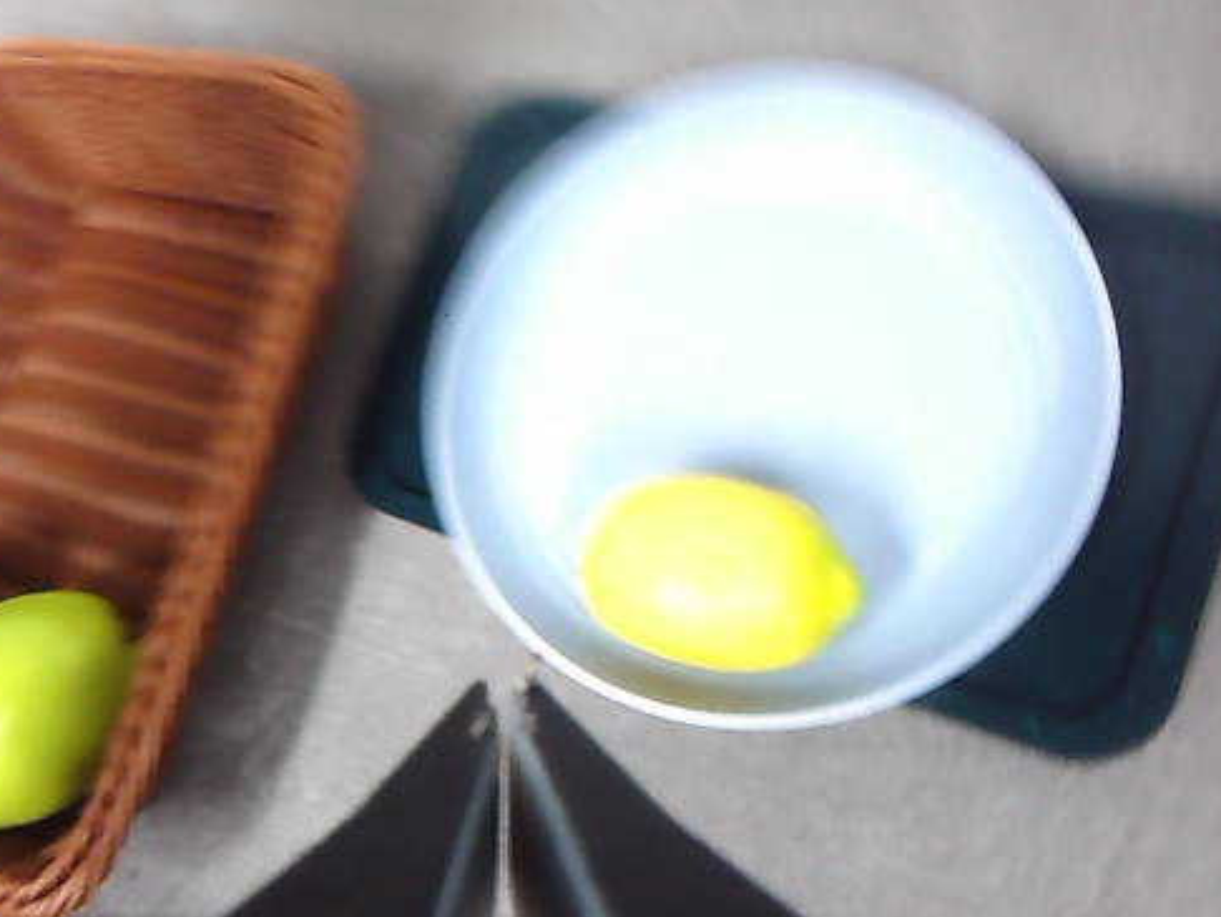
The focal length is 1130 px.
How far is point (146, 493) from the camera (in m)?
0.424
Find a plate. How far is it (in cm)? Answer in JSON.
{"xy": [787, 219], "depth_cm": 35.9}
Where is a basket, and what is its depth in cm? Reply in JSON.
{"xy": [84, 322], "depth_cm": 45.6}
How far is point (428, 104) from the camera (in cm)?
43.6
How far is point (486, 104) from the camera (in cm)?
42.3
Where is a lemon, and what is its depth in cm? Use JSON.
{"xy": [717, 569], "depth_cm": 29.4}
